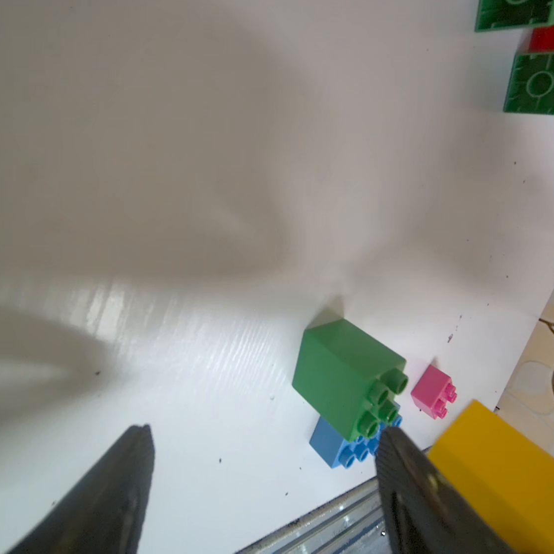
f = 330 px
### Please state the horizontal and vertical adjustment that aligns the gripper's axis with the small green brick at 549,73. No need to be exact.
Right by 0.17 m, then up by 0.09 m.

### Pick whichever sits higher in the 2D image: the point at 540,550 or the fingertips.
The fingertips.

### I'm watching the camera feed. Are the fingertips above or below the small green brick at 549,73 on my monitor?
Below.

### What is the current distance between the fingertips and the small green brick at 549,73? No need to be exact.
0.24 m.

